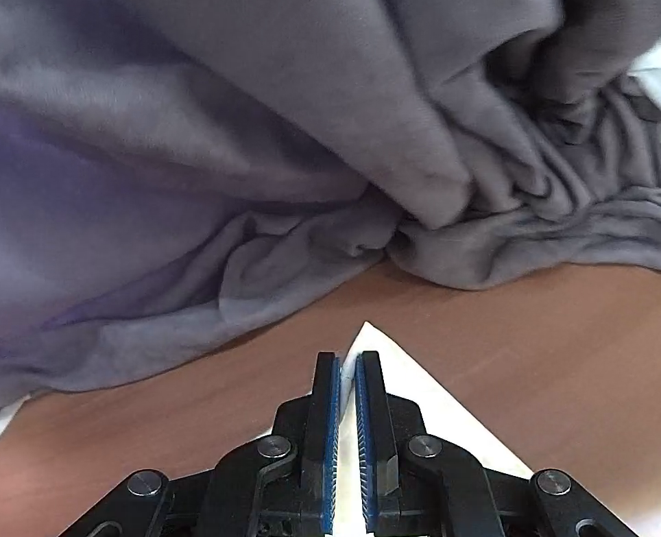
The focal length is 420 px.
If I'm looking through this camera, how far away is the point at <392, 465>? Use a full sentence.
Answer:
Seen from the camera, the point at <392, 465> lies at a depth of 7.5 centimeters.
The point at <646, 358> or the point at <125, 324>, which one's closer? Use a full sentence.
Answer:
Comparing how far the point at <125, 324> and the point at <646, 358> are from the camera, the nearer is the point at <646, 358>.
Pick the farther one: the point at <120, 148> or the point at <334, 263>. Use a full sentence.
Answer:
Looking at the point at <120, 148> and the point at <334, 263>, the one further back is the point at <334, 263>.
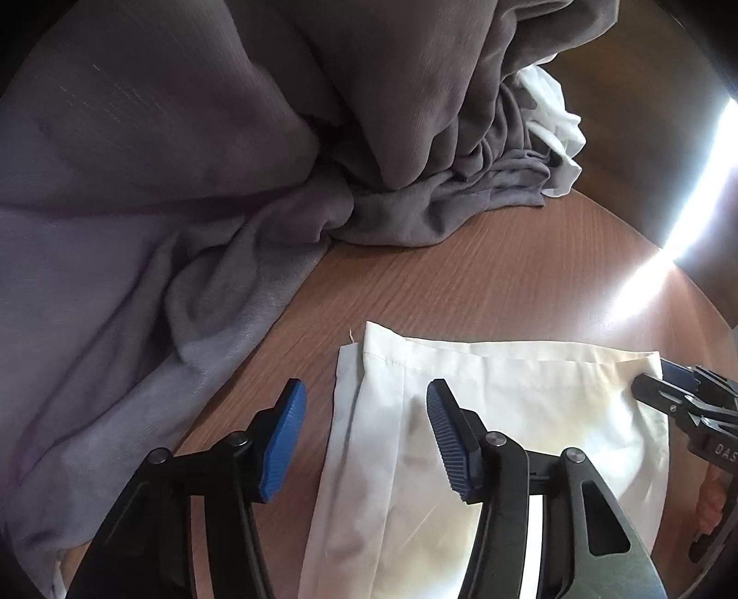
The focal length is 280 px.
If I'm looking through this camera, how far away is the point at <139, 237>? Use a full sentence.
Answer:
Seen from the camera, the point at <139, 237> lies at a depth of 9.8 centimeters.
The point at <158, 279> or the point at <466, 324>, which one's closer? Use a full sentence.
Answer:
Comparing how far the point at <466, 324> and the point at <158, 279> are from the camera, the nearer is the point at <158, 279>.
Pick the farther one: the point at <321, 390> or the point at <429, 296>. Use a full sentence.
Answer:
Looking at the point at <321, 390> and the point at <429, 296>, the one further back is the point at <429, 296>.
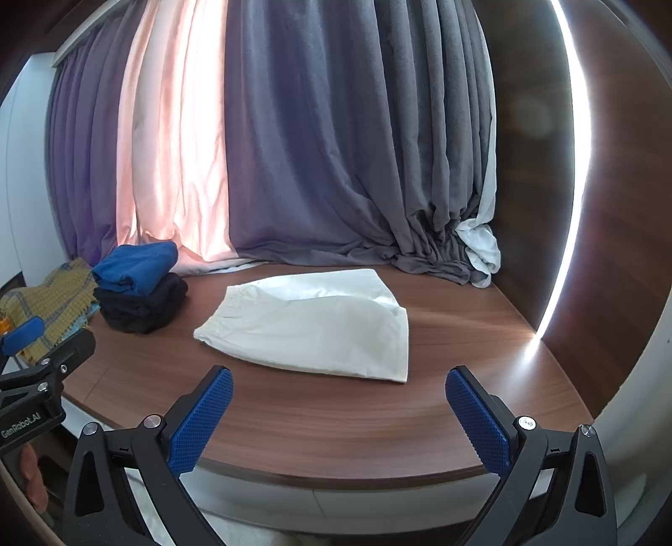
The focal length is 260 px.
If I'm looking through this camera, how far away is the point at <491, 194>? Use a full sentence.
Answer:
Seen from the camera, the point at <491, 194> lies at a depth of 52.6 centimeters.
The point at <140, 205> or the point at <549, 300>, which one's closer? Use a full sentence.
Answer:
Comparing how far the point at <549, 300> and the point at <140, 205> are from the camera, the nearer is the point at <549, 300>.
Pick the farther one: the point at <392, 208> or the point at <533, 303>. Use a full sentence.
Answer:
Looking at the point at <392, 208> and the point at <533, 303>, the one further back is the point at <392, 208>.
